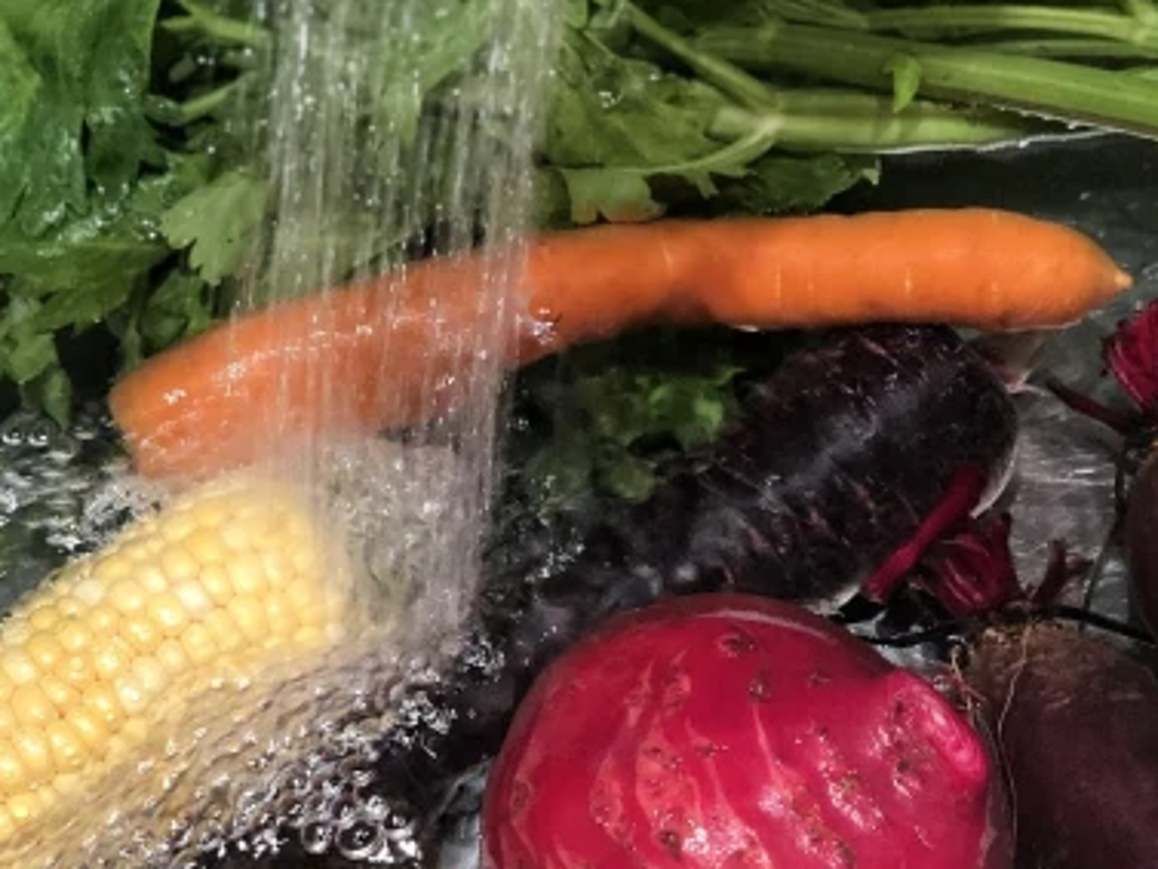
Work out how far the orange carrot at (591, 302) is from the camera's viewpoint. 48.3 centimeters.
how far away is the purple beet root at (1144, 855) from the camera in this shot 42.2 centimeters from the camera.
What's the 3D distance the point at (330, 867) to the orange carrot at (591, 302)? About 11.2 centimeters apart.
